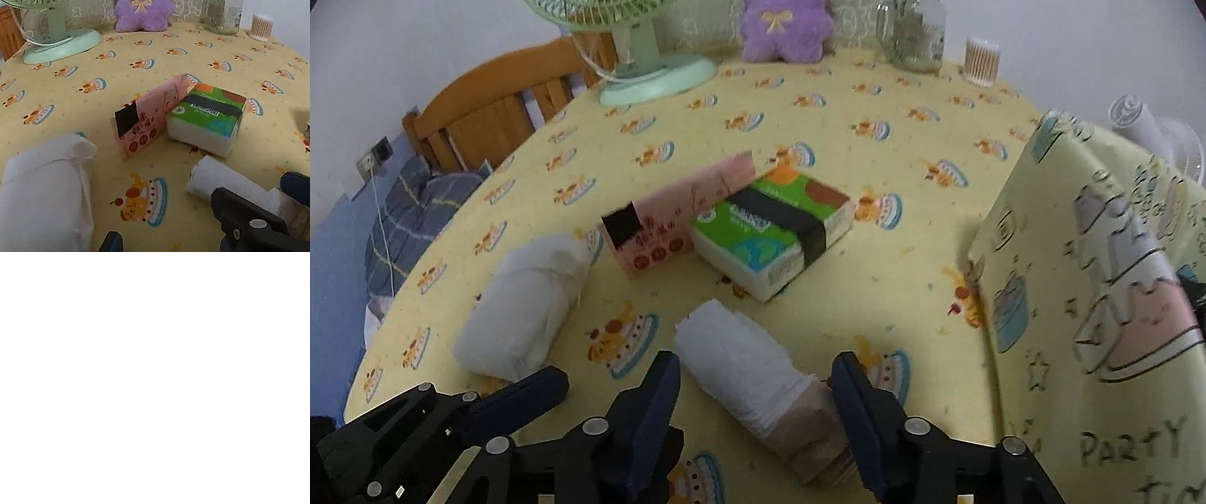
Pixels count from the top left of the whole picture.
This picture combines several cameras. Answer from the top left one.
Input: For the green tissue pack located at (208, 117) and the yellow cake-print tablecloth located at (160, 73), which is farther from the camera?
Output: The yellow cake-print tablecloth.
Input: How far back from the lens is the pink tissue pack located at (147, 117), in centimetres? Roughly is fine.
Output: ~17 centimetres.
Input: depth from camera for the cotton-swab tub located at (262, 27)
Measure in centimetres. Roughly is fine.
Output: ~49 centimetres.
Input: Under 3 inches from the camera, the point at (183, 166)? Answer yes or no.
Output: No.
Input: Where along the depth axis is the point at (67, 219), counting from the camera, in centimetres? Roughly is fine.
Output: ~10 centimetres.
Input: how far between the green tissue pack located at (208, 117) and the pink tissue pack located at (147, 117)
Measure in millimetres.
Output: ~47 millimetres.
